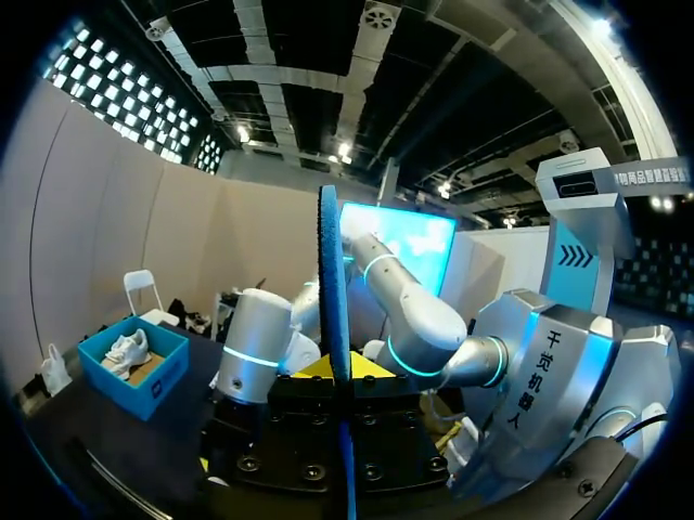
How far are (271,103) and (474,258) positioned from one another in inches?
256.97

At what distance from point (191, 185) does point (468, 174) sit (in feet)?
25.620

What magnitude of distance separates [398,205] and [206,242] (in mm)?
7089

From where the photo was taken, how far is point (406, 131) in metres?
5.583

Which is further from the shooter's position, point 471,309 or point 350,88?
point 350,88

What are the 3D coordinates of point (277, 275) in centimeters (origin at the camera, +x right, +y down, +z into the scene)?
(-74.4, 11.5, 243.8)

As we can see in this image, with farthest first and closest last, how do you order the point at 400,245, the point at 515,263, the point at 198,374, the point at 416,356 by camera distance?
the point at 515,263 > the point at 400,245 > the point at 198,374 > the point at 416,356

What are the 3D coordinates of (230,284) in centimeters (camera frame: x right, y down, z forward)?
(-135.1, 22.6, 246.4)

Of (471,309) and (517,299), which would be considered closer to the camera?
(517,299)

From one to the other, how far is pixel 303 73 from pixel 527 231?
18.064ft

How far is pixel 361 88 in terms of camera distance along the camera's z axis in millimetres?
4235

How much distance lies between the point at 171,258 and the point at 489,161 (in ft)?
26.449

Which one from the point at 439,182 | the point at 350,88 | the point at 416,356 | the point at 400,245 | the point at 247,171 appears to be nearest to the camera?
the point at 416,356

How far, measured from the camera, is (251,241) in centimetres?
243.3

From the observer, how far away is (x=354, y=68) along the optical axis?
3.634 meters

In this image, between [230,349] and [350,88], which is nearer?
[230,349]

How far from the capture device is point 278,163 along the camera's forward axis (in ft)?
27.005

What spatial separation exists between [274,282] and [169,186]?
1.676m

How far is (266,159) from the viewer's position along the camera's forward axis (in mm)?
8165

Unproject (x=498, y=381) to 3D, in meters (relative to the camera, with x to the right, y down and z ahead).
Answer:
(0.354, 0.270, 0.392)

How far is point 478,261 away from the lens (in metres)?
2.388

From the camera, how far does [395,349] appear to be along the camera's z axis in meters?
0.372

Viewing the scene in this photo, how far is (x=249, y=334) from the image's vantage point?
32.7cm
